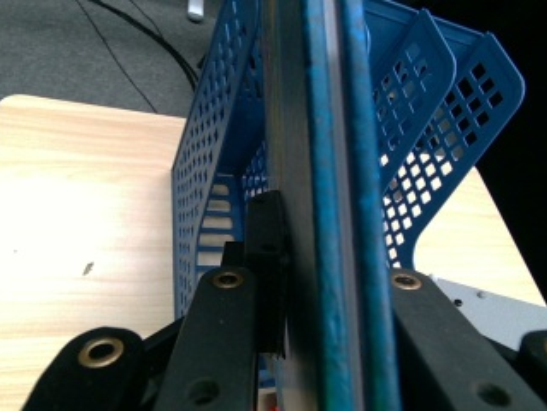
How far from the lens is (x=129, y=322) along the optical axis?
0.357 m

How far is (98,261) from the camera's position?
37.4cm

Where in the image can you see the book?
(325, 206)

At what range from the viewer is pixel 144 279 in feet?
1.253

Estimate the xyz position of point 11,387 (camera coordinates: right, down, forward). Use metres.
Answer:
(-0.216, 0.150, 0.298)

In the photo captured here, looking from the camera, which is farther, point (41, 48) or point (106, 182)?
point (41, 48)

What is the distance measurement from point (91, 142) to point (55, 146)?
0.038 meters

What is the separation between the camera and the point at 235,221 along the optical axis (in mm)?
455

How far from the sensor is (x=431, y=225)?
0.599 m

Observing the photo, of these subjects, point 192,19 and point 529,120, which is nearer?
point 529,120

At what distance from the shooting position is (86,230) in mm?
384

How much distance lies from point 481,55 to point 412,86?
0.281ft

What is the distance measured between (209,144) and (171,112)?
105.9cm

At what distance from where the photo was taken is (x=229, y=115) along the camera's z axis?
25.3cm

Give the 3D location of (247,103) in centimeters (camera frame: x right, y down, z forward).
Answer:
(-2.8, -10.5, 38.4)

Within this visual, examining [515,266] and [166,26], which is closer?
[515,266]

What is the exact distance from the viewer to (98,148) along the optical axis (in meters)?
0.435

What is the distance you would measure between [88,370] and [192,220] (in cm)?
29.1
